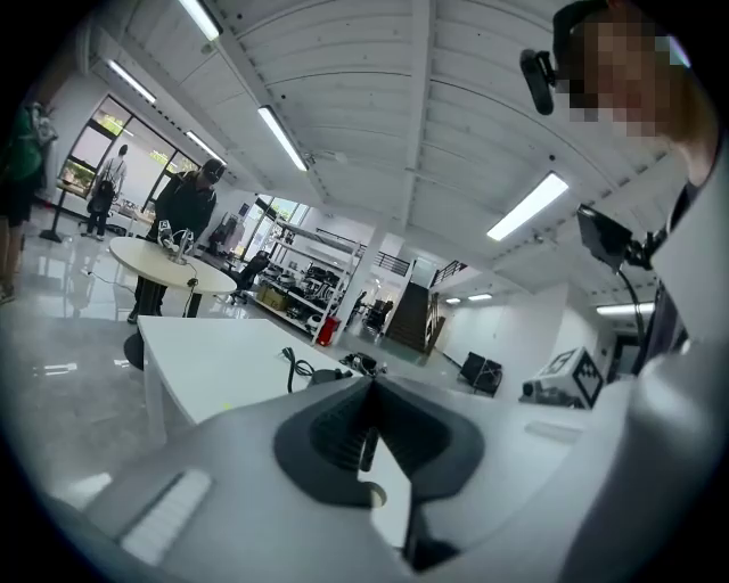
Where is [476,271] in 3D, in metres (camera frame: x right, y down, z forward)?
(2.473, -0.462, 3.584)

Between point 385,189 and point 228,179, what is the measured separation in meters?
4.626

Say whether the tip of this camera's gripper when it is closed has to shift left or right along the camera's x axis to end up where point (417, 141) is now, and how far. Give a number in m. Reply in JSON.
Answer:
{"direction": "right", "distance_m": 0.460}

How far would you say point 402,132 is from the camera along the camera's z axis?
4.769 ft

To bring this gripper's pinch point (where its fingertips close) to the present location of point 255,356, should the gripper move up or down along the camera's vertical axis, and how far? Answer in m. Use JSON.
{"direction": "down", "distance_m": 0.156}

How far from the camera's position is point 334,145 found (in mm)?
1970

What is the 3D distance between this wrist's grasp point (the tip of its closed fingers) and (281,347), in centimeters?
64.5

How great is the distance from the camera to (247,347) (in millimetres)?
494

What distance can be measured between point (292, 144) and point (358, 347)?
3.671 meters

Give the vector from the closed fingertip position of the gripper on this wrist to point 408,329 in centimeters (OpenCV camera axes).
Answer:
(105.2, 99.0, 445.2)

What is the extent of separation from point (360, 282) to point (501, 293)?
4.034 meters

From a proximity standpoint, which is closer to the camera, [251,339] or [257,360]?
[257,360]

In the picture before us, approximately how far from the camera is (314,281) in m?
2.936

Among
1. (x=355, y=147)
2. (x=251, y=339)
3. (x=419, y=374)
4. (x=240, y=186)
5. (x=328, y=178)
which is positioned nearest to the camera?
(x=251, y=339)

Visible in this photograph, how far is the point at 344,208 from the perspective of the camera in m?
3.579

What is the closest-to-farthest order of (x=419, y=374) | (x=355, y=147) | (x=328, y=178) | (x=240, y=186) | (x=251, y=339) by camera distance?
(x=251, y=339)
(x=355, y=147)
(x=328, y=178)
(x=419, y=374)
(x=240, y=186)

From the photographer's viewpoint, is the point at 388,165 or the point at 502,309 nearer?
the point at 388,165

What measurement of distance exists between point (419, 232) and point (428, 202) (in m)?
0.902

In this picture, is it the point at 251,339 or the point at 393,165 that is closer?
the point at 251,339

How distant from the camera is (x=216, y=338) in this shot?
433 mm

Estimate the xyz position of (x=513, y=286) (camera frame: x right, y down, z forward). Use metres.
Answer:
(3.141, -0.113, 3.121)

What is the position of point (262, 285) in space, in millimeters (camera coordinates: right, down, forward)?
(-2142, -126, 3120)

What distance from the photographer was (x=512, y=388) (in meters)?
2.475

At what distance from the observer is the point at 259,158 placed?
8.970ft

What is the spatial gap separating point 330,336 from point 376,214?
2627 mm

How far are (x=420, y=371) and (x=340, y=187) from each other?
413.6 centimetres

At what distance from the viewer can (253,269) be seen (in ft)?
8.702
